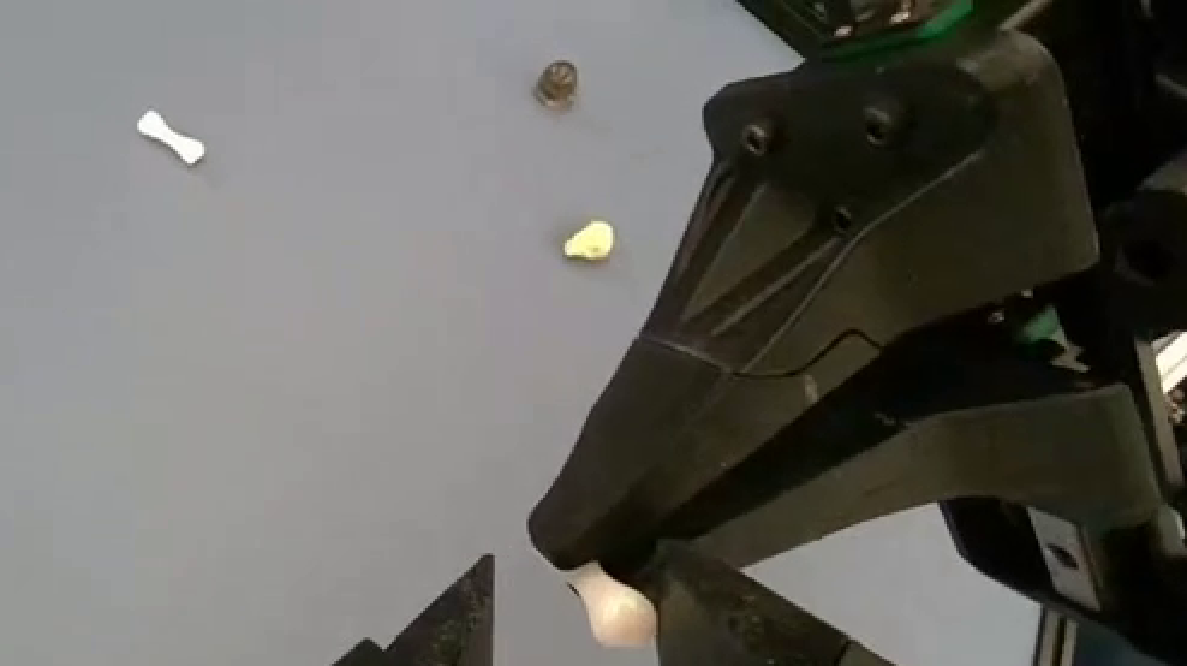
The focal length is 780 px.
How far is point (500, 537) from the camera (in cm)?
28.6
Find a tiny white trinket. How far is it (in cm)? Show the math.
Pixel: (613, 609)
Endpoints: (594, 563), (636, 647)
Apparent size = √((636 − 594)² + (647 − 563)²) = 94 px
Real size ≈ 1.3 cm
Depth = focal length × real size ÷ apparent size = 780 × 1.3 ÷ 94 = 10.8 cm
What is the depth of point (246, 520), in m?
0.25
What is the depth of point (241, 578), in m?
0.25
